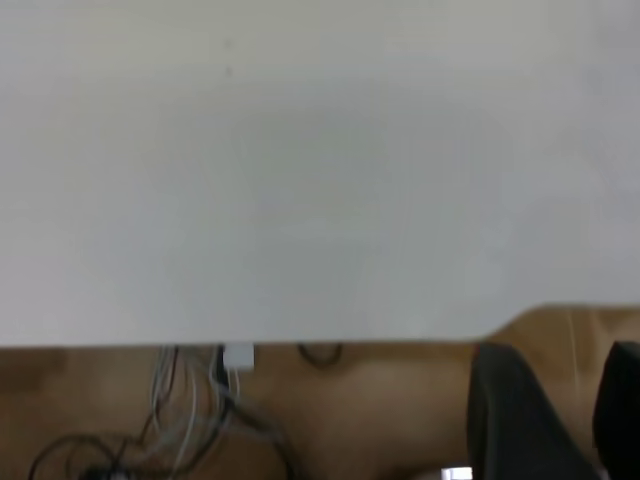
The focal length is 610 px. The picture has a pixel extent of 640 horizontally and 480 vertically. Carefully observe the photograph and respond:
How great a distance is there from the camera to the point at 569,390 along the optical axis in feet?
3.908

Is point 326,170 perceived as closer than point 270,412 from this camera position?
Yes

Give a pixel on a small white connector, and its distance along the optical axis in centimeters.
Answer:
[238, 356], 138.6 centimeters

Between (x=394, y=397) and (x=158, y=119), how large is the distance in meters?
1.008

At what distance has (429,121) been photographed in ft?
1.607

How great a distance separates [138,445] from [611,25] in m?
1.238

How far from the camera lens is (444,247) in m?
0.470

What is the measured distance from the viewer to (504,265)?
467 millimetres

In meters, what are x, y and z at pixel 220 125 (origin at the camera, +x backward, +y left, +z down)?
(-0.493, 0.085, -0.098)

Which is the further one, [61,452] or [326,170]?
[61,452]

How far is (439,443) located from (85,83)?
1099mm

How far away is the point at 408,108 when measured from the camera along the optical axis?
1.615 feet

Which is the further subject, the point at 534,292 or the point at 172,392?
the point at 172,392

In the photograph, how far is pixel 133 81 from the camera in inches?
19.71

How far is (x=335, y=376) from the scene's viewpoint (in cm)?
136.9

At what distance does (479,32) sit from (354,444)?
1039mm

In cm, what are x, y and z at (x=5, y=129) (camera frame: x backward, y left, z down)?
(-49.5, 25.7, -9.5)

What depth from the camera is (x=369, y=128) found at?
19.29 inches

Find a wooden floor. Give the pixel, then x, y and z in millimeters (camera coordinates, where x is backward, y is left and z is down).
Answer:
[380, 401], at (-1357, -118, 342)
